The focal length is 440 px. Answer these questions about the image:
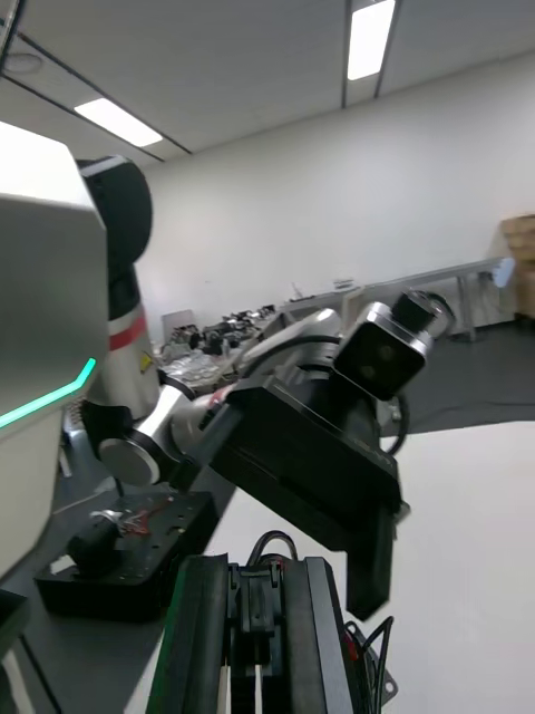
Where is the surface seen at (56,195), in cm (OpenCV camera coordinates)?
(-10.9, -8.6, 23.0)

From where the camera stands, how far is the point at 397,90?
174.58 inches

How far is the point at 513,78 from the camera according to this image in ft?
13.574

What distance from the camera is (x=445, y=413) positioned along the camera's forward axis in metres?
2.998

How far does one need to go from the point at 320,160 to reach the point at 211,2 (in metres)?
2.181

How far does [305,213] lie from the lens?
4.860m

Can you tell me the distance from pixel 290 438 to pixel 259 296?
495.9 centimetres

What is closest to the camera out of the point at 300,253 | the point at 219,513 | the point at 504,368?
the point at 219,513

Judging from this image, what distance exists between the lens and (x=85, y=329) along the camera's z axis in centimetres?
27.1

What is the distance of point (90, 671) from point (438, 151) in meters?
4.943

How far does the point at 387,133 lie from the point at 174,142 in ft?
7.398

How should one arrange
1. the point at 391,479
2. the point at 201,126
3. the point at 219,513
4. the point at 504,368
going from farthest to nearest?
the point at 201,126
the point at 504,368
the point at 219,513
the point at 391,479

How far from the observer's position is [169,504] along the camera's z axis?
2214 millimetres

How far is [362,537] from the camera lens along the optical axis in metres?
0.235

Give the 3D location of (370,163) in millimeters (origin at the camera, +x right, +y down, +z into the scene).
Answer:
(1155, -2059, 4609)

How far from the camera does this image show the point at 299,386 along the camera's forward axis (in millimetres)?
273

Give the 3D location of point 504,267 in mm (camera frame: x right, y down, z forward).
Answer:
(2422, -907, 4336)

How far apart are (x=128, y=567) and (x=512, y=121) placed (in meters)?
4.970

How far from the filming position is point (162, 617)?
1.707 meters

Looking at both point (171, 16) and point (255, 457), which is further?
point (171, 16)

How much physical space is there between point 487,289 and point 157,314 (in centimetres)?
377.9

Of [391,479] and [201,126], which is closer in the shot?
[391,479]

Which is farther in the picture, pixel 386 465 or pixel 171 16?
pixel 171 16
